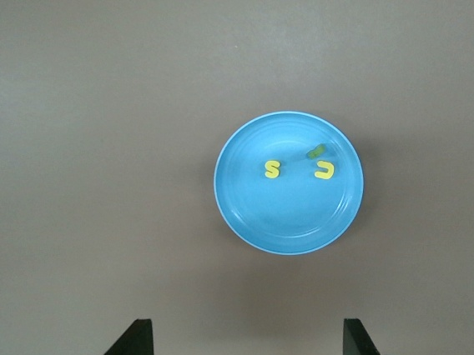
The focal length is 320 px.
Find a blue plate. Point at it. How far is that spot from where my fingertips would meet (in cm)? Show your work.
Where the fingertips would meet: pixel (249, 325), depth ≈ 16.4 cm
Blue plate: pixel (294, 212), depth ≈ 45.6 cm
Forward = object depth - fingertip depth = 45.6 - 16.4 = 29.2 cm
Right of the fingertips ≈ 4.5 cm
Down from the fingertips ≈ -4.9 cm
Straight-line distance = √(forward² + right² + down²) = √(29.2² + 4.5² + (-4.9)²) = 29.9 cm
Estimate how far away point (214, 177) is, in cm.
42.8
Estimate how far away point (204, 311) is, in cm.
52.9
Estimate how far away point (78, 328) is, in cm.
56.2
